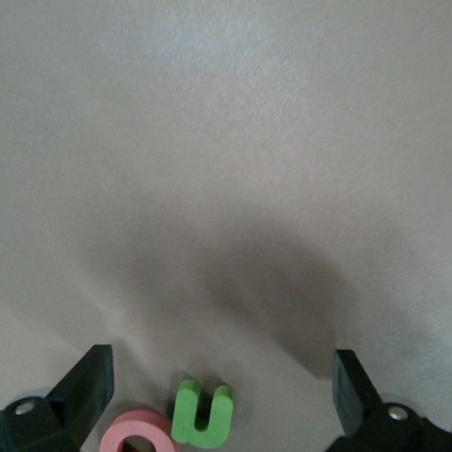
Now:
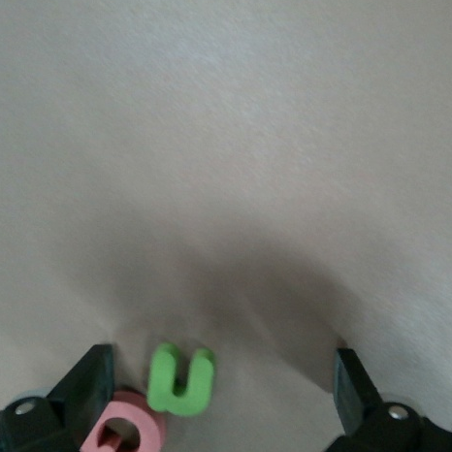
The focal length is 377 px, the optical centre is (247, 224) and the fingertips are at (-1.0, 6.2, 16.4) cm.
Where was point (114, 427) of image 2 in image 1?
[134, 443]
